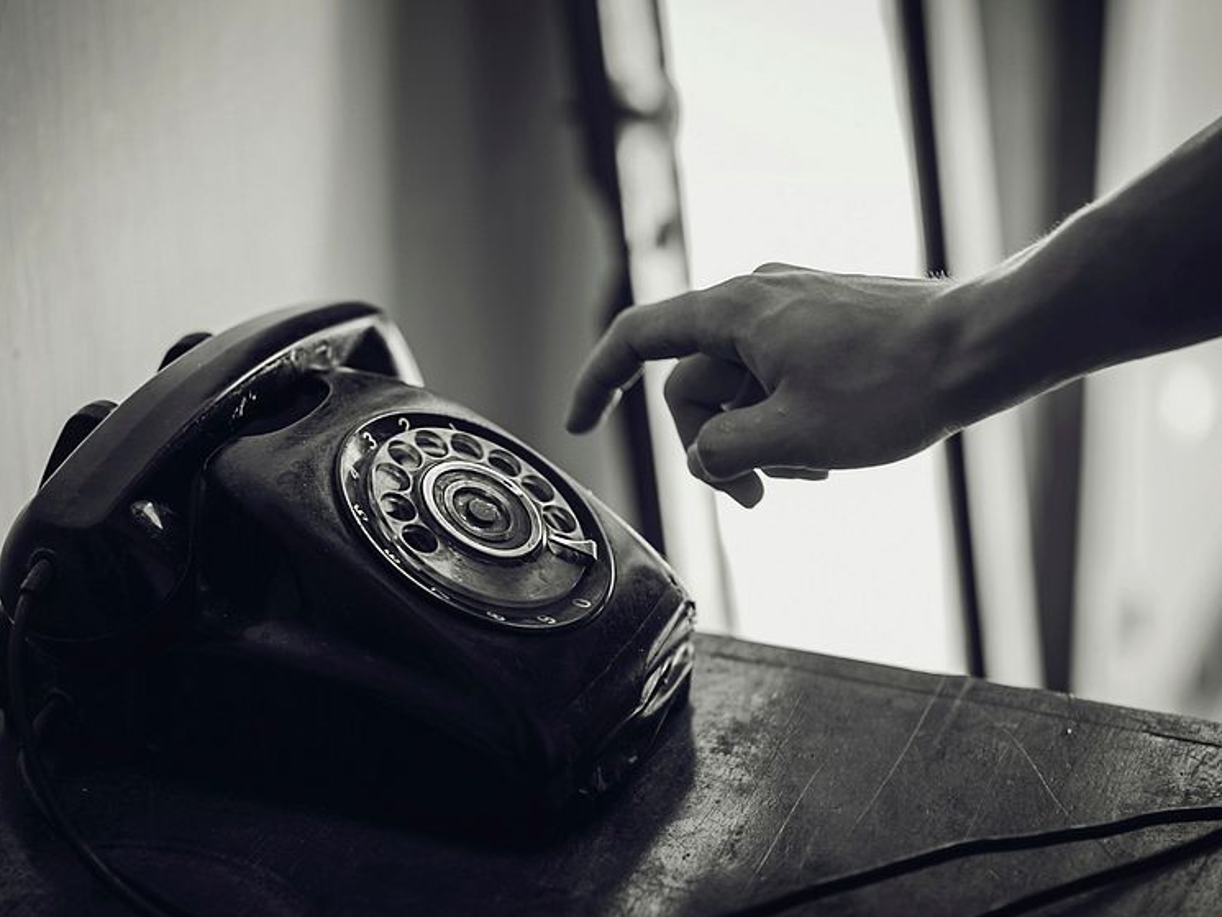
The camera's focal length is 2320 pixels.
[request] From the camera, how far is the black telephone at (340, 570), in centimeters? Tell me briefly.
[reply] Around 78.1 cm.
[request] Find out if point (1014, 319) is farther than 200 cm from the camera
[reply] no
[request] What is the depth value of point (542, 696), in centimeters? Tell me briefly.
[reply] Maybe 76.5 cm.
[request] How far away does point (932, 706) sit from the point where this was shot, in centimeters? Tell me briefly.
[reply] Somewhere near 86.8 cm.
